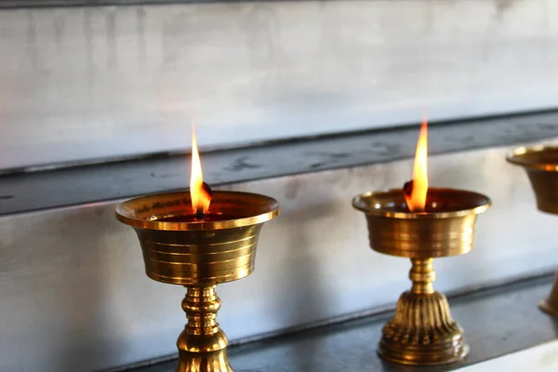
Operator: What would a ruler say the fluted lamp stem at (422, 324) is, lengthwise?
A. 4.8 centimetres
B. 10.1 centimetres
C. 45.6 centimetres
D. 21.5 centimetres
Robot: A.
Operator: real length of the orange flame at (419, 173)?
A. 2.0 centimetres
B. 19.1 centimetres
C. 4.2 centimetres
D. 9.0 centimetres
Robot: C.
